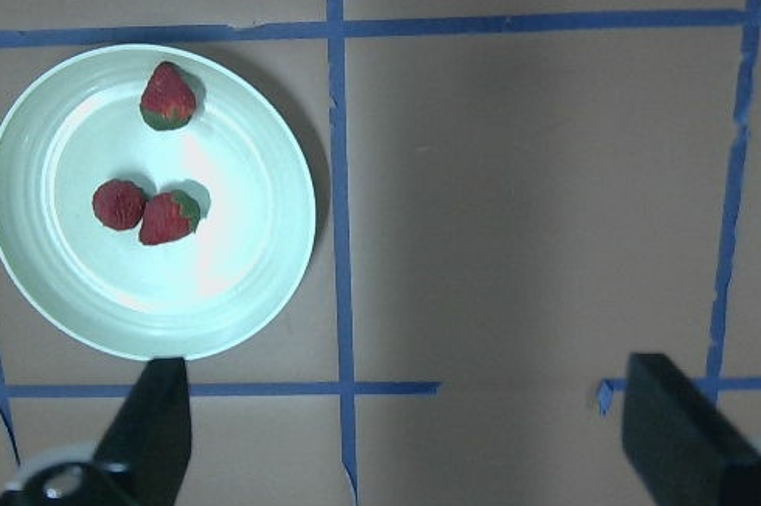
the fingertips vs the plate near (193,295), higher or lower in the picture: lower
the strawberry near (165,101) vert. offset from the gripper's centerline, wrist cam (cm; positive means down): -4.1
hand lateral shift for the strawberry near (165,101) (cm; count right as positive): -12.1
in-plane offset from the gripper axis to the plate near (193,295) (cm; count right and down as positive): [-11.9, 8.4]
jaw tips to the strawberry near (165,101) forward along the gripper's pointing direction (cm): 25.7
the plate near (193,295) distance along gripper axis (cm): 28.9
